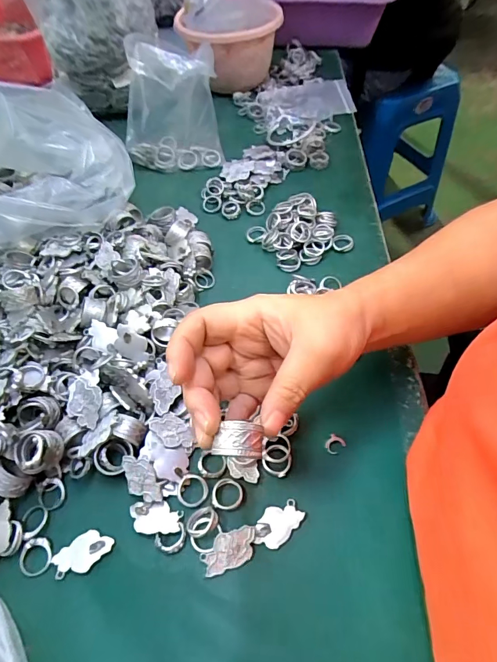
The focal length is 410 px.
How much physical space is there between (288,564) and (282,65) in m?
0.68

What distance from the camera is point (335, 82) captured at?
57.4cm

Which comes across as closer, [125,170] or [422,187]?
[125,170]

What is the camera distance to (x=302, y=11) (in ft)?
2.00

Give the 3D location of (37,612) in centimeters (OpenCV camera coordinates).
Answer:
(-13.3, 17.8, 25.9)

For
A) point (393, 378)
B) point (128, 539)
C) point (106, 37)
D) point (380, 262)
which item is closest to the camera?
point (128, 539)

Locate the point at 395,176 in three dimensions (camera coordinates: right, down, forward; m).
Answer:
(0.511, -0.537, 1.425)

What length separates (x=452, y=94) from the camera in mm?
1041

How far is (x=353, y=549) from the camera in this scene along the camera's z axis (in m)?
0.27

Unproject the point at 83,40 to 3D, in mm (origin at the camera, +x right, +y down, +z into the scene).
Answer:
(-199, -351, 495)

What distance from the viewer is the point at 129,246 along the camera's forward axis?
39.5 centimetres

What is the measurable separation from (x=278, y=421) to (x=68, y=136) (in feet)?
1.28

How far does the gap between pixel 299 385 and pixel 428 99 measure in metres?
1.06

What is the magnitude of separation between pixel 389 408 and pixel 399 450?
0.111 ft

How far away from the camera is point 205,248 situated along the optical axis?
407mm

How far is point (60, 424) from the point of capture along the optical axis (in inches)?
11.95

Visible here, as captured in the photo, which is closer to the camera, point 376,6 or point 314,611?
point 314,611

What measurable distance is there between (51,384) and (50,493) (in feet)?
0.26

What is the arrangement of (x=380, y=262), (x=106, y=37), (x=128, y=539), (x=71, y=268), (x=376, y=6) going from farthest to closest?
(x=376, y=6) → (x=106, y=37) → (x=380, y=262) → (x=71, y=268) → (x=128, y=539)

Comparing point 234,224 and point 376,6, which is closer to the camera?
point 234,224

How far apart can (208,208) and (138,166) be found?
12.3 cm

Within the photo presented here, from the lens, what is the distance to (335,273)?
0.42 meters

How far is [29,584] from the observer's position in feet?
0.88
